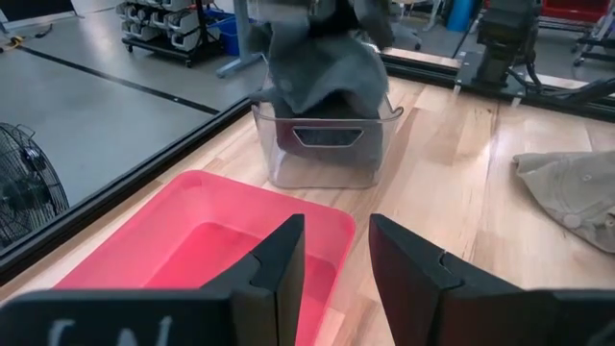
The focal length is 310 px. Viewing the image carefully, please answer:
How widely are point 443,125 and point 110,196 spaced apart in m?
0.506

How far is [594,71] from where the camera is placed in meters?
3.053

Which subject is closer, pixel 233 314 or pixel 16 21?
pixel 233 314

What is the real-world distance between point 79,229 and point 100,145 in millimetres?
2007

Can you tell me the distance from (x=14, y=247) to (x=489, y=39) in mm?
751

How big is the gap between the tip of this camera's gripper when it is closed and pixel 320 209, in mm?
184

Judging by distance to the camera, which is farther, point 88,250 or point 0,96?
point 0,96

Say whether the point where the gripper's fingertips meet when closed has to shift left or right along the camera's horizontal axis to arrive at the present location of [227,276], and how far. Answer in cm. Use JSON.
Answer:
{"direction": "left", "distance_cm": 2.7}

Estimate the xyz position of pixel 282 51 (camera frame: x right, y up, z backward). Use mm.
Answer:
(-28, 129, -321)

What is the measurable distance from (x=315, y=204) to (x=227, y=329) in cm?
25.8

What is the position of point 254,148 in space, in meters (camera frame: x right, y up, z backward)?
(-0.085, 0.042, -0.472)

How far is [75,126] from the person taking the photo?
2.169 metres

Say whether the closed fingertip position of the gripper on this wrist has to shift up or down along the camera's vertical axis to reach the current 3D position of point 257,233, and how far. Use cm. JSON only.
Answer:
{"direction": "down", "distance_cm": 4.4}

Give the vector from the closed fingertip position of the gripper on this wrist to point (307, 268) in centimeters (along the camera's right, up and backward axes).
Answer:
(-1.2, -7.4, -20.4)

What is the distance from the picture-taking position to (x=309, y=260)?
32.1 centimetres

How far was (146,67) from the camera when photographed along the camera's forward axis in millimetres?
2990

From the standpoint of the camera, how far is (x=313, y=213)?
30.0 centimetres

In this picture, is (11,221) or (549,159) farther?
(11,221)

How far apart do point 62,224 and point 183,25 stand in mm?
3012

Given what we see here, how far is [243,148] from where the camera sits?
0.471 meters

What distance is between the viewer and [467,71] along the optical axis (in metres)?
0.645

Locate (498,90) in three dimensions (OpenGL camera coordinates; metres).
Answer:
(0.358, 0.162, -0.587)

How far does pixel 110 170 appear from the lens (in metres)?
1.800

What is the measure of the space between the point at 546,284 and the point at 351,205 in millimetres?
211

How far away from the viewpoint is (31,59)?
10.171 feet

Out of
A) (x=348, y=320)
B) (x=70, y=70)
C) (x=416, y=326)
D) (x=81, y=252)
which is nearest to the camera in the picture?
(x=416, y=326)

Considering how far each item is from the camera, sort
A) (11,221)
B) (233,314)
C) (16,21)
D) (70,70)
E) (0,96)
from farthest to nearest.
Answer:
(16,21), (70,70), (0,96), (11,221), (233,314)
